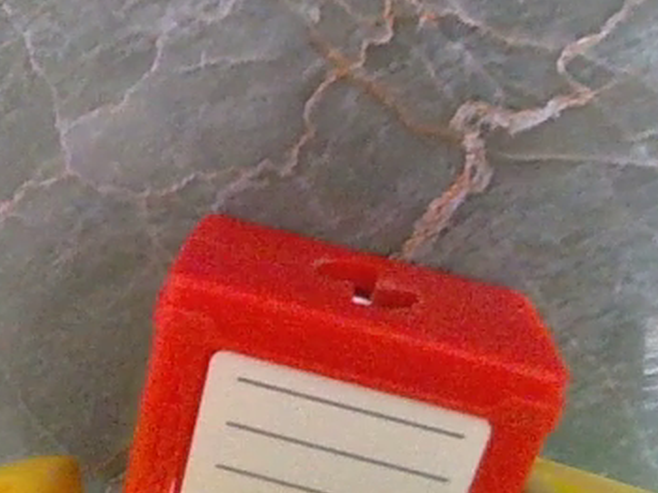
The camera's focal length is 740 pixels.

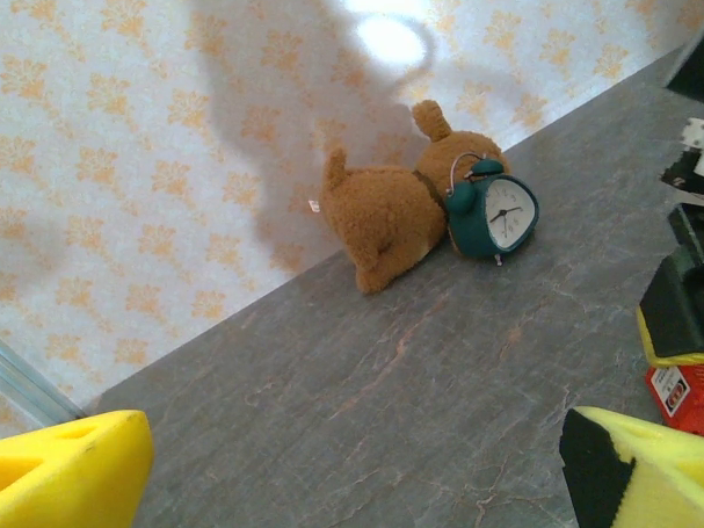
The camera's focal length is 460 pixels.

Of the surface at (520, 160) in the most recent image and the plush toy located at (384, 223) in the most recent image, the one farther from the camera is the surface at (520, 160) in the most recent image.
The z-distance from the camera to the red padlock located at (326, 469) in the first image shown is 0.072 m.
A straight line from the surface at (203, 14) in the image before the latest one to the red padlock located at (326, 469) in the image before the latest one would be 0.049 m long.
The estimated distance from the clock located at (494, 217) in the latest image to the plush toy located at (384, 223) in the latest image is 0.120 m.
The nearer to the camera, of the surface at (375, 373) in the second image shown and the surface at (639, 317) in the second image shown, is the surface at (639, 317) in the second image shown.
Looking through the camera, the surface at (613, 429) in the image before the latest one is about 0.093 m away.
